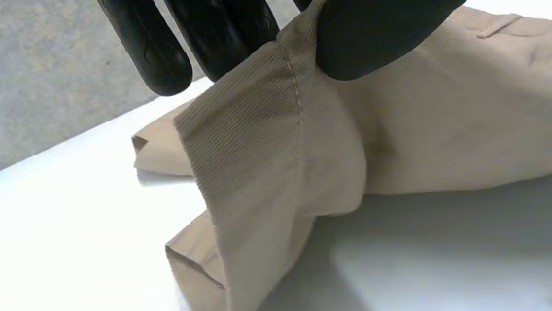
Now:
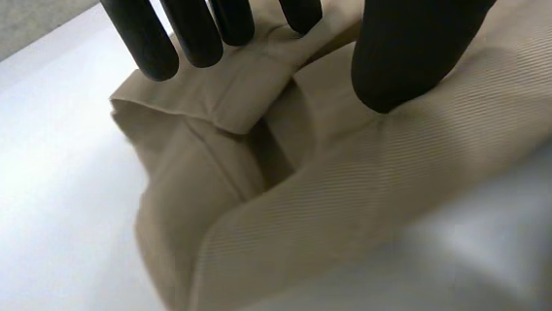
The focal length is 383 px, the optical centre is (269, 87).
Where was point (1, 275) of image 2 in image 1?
[69, 277]
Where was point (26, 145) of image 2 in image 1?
[89, 205]
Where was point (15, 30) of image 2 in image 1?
[91, 114]
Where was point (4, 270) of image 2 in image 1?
[71, 275]
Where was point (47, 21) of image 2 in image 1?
[114, 110]
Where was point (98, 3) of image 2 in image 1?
[152, 100]
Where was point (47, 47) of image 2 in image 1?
[110, 131]
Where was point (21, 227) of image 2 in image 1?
[82, 254]
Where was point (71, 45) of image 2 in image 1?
[127, 133]
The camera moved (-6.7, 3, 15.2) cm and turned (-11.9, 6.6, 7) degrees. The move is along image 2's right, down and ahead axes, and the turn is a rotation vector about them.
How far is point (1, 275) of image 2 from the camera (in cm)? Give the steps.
Match in image 1: (69, 277)
Lens distortion: small
Corrected for the turn = (69, 277) rotated by (11.9, -6.6, -7) degrees = (49, 219)
Disparity in y = 219 − 275 = -56 px
Pixels from centre = 219 − 87 = 132 px
Depth = (focal length × move down − pixels from centre × move ahead) ÷ disparity = (383 × 3 − 132 × 15.2) ÷ (-56) = (1149 − 2006.4) ÷ (-56) = -857.4 ÷ (-56) = 15.3 cm
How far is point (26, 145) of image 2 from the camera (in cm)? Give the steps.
Match in image 1: (89, 205)
Lens distortion: small
Corrected for the turn = (89, 205) rotated by (11.9, -6.6, -7) degrees = (54, 150)
Disparity in x = 54 − 26 = 28 px
Pixels from centre = 54 − 269 = -215 px
Depth = (focal length × move right − pixels from centre × move ahead) ÷ disparity = (383 × (-6.7) − (-215) × 15.2) ÷ 28 = (-2566.1 − (-3268)) ÷ 28 = 701.9 ÷ 28 = 25.1 cm
